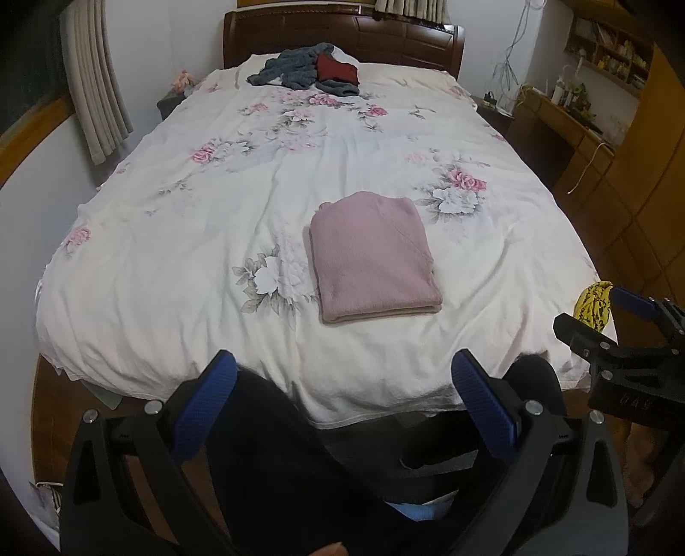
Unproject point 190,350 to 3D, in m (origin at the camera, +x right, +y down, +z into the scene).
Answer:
(-0.255, 0.117, 0.371)

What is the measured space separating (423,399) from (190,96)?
175.0 centimetres

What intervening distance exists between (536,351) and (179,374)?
0.656m

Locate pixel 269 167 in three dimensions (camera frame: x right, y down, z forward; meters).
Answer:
(-0.210, -0.316, 0.667)

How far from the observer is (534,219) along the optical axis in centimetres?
61.7

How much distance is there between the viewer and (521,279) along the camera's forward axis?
487mm

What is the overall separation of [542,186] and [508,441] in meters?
1.096

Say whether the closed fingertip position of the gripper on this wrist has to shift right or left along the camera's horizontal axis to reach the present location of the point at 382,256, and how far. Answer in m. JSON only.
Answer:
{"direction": "right", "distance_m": 0.068}

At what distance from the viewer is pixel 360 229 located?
0.473 meters

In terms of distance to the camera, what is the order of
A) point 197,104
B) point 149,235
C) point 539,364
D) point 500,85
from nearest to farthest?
1. point 539,364
2. point 149,235
3. point 197,104
4. point 500,85

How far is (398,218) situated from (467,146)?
63.5cm

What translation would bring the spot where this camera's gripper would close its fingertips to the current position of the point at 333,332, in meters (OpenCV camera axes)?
(-0.017, 0.051, 0.291)

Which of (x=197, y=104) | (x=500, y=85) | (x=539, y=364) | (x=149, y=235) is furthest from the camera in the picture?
(x=500, y=85)

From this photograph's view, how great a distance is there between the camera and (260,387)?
0.350 m

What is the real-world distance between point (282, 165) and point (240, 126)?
357 millimetres

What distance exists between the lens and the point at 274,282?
0.453 meters

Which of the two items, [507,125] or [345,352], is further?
[507,125]

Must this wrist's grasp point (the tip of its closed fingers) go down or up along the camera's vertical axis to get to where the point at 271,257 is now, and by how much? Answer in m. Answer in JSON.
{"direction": "up", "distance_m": 0.077}

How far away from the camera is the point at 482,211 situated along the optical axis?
0.607 meters

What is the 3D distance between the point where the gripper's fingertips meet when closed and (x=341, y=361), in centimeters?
28.9

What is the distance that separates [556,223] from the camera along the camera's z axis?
62.6cm

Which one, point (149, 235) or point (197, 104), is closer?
point (149, 235)

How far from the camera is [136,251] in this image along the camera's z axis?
45.1 centimetres

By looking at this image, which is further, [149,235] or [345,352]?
[149,235]

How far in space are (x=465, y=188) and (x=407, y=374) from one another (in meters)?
0.543

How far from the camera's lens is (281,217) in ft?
1.787

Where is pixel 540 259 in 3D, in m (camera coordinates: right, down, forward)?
(0.499, -0.053, 0.528)
